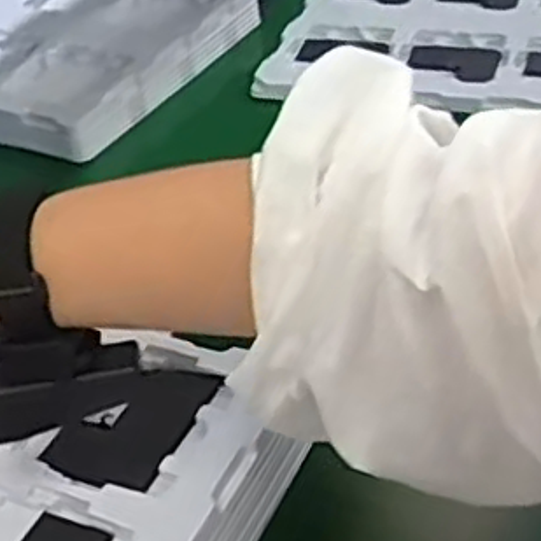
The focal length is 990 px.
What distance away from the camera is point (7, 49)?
3.037 ft

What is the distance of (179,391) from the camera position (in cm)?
49.4

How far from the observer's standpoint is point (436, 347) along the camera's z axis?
1.136 ft

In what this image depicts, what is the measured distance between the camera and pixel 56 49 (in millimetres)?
891

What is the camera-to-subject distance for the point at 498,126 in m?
0.35

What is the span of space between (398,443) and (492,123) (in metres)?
0.12

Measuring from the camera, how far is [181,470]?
46.4 centimetres

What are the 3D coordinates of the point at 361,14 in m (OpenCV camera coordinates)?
(0.085, -0.237, 0.921)

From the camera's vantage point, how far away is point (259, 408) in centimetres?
38.3

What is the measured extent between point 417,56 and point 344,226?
563 mm

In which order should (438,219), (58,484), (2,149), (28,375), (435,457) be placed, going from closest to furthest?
1. (438,219)
2. (435,457)
3. (28,375)
4. (58,484)
5. (2,149)

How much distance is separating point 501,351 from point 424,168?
69 mm

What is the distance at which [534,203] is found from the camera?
31.8 centimetres

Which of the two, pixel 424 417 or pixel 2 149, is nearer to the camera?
pixel 424 417

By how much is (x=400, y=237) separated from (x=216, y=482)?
174mm

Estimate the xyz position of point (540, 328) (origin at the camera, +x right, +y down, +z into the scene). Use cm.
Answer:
(8.6, 1.8, 31.1)

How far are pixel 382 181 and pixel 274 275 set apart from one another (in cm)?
5.2

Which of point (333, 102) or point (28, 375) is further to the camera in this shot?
point (28, 375)

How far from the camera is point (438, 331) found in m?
0.34

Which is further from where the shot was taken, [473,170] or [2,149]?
[2,149]

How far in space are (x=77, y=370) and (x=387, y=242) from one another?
0.504ft

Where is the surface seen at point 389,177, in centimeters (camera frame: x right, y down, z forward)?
(4.2, -3.3, 34.8)

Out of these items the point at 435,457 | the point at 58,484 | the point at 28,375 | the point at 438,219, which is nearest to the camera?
the point at 438,219
